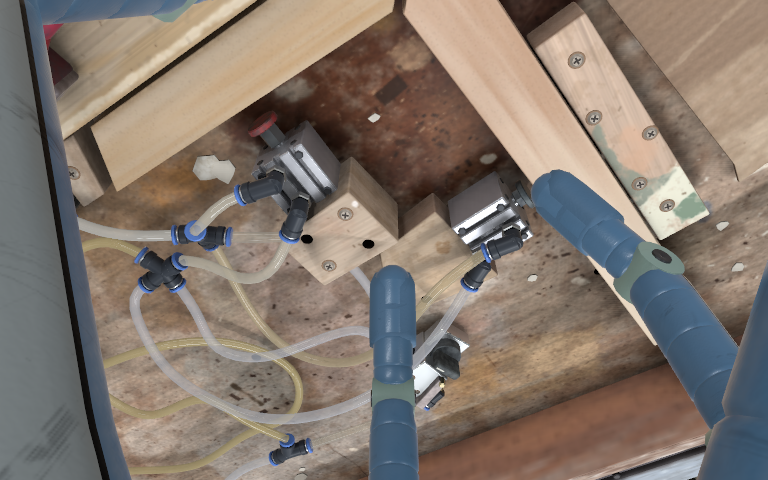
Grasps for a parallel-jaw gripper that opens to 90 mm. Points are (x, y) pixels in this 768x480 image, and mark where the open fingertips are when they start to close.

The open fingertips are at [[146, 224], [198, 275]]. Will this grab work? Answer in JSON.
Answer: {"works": true}

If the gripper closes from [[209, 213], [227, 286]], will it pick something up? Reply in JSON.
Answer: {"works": false, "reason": "misses"}

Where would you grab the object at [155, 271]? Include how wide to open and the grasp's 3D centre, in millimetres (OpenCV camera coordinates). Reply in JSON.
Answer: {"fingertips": [[130, 238], [206, 270]], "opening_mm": 65, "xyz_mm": [-177, 12, 502]}

